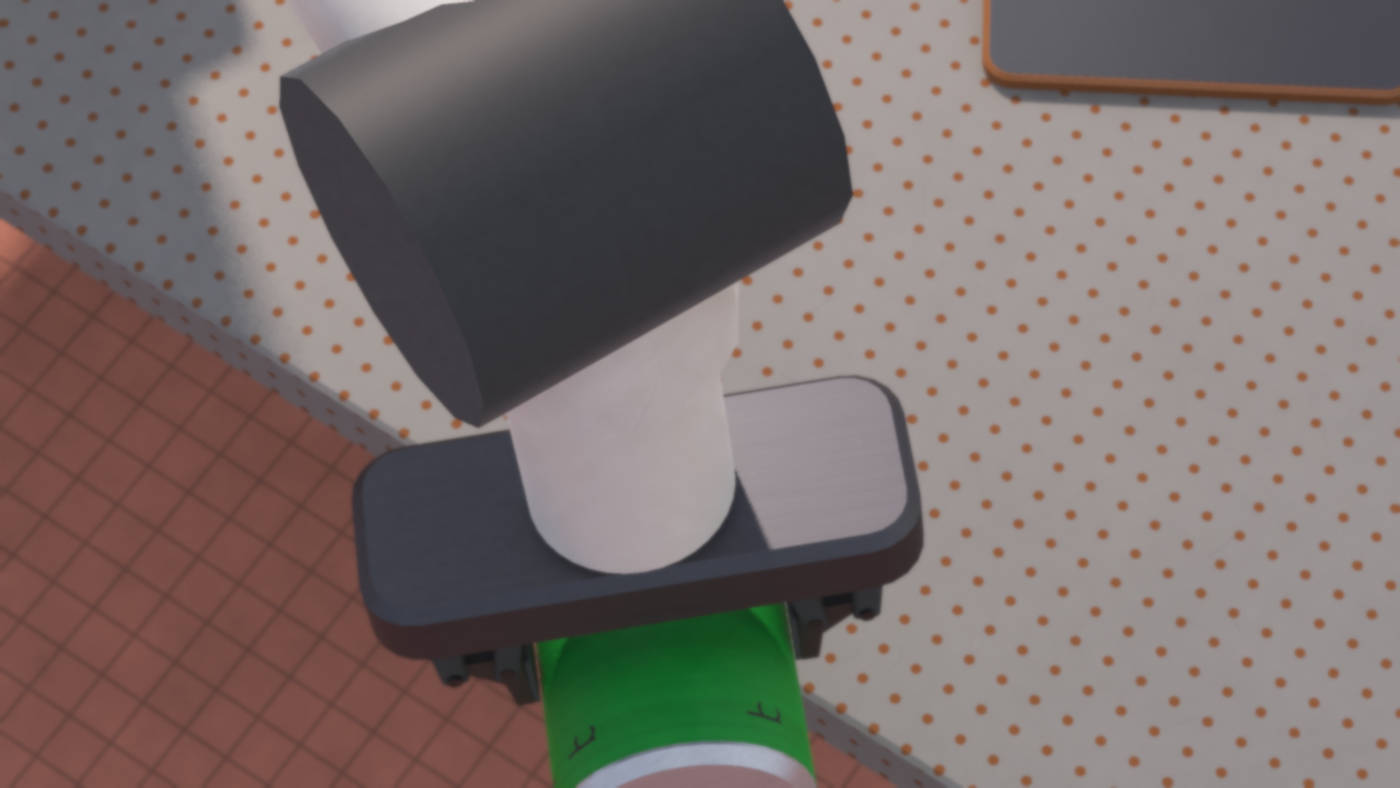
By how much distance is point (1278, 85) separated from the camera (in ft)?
4.094

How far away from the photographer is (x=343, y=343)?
1.213 meters

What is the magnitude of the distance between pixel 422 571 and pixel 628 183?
7.50 inches

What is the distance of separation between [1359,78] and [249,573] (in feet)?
2.804

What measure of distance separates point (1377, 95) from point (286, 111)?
0.491m

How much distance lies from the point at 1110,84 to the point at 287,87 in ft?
1.476

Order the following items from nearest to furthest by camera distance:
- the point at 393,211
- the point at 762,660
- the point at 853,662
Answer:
the point at 393,211
the point at 762,660
the point at 853,662

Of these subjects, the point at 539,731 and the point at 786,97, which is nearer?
the point at 786,97

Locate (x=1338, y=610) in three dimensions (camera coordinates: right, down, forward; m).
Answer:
(0.202, 0.069, 1.171)

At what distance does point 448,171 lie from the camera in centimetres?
82.9

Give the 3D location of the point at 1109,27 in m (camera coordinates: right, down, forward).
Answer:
(0.139, -0.125, 1.258)

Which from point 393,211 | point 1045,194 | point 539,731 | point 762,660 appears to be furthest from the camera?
point 539,731

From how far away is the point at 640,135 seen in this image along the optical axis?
2.755 feet

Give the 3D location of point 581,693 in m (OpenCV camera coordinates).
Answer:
(-0.033, 0.084, 1.039)

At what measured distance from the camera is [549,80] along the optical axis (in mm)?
838

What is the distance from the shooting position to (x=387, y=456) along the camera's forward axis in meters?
1.017

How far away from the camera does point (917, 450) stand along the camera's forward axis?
119.6 centimetres

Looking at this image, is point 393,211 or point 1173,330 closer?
point 393,211

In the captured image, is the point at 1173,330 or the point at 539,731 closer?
the point at 1173,330

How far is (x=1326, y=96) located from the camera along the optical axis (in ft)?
4.097

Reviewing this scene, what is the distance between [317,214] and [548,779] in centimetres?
70.5

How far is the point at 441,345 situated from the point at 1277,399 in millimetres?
423

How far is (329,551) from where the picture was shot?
1947mm
